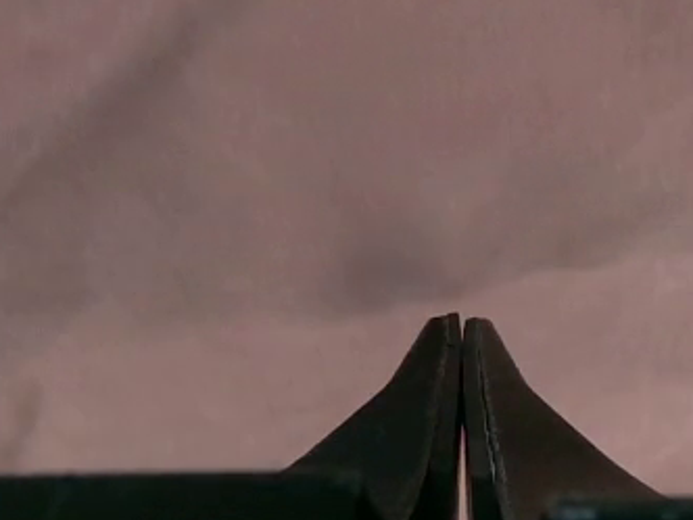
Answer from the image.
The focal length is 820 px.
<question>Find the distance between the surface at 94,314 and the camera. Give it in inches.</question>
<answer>around 6.3 in</answer>
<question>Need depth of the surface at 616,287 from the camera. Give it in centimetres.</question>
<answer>around 16.8 cm</answer>
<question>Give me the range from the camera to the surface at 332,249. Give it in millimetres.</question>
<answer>around 156 mm</answer>
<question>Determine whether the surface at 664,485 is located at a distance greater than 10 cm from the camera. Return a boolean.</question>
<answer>true</answer>
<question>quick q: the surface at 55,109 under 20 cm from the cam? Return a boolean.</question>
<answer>true</answer>
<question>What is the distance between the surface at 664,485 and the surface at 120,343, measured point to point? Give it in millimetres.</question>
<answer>around 138 mm</answer>
